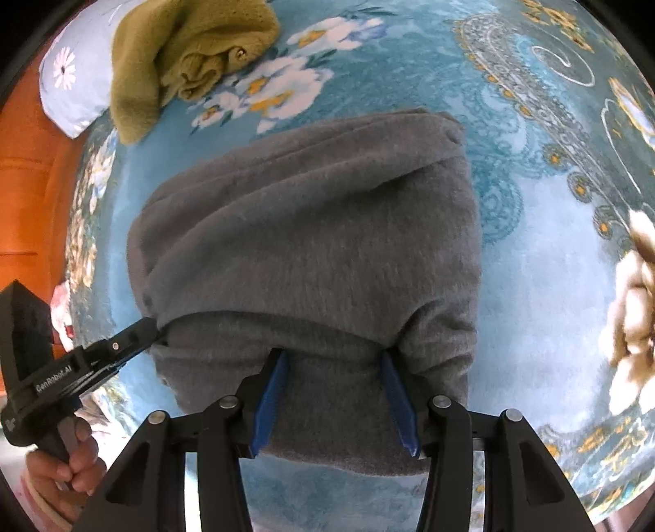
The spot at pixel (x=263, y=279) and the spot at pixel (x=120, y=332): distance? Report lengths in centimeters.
~13.0 cm

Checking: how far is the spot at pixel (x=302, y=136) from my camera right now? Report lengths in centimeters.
~11.3 cm

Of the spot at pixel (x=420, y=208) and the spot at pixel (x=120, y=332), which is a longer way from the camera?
The spot at pixel (x=120, y=332)

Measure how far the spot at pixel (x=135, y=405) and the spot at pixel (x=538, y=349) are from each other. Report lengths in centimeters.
~47.6 cm

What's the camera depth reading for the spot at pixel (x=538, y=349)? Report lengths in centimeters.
~10.2 cm

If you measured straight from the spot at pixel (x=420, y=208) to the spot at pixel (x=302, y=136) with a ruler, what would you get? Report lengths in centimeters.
~7.2 cm

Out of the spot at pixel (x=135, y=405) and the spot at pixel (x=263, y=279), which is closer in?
The spot at pixel (x=263, y=279)

